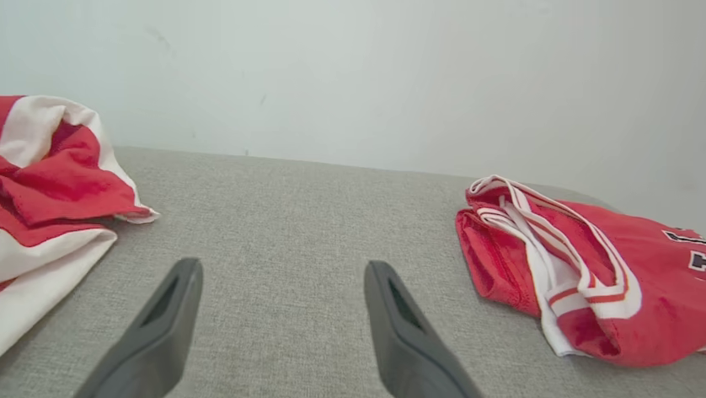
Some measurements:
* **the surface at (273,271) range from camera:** 0.258 m
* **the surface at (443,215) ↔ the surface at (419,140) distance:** 0.369 m
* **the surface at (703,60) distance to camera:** 0.677 m
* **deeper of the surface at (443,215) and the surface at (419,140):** The surface at (419,140)
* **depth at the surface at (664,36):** 0.658 m
